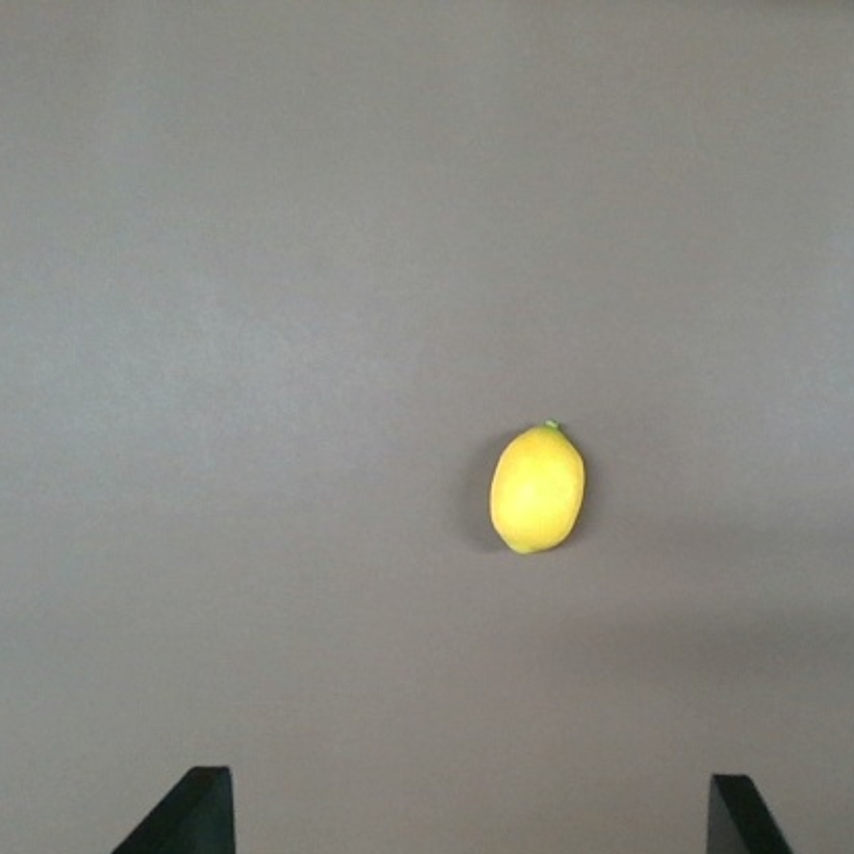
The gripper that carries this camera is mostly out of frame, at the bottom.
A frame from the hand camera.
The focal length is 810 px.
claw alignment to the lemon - Right 1.7 cm, up 4.3 cm
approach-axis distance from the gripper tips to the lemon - 37.6 cm
